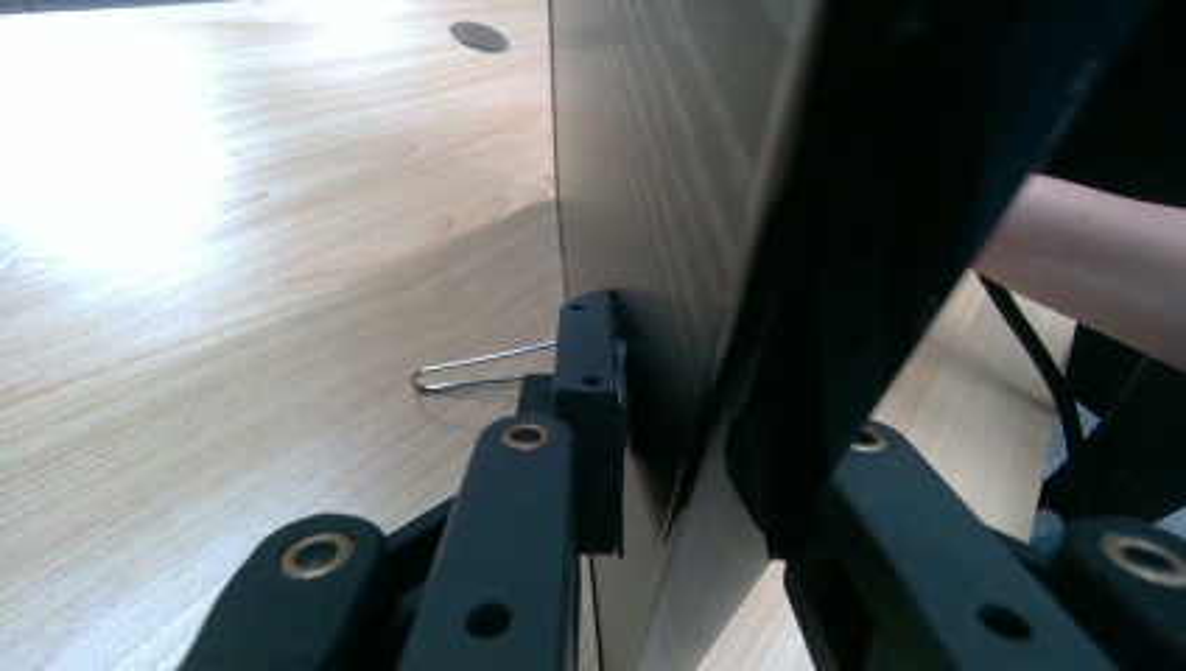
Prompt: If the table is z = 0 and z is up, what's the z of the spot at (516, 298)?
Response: 0.0 centimeters

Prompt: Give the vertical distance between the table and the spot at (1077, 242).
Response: 10.1 centimeters

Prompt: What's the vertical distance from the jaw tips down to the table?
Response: 15.3 centimeters

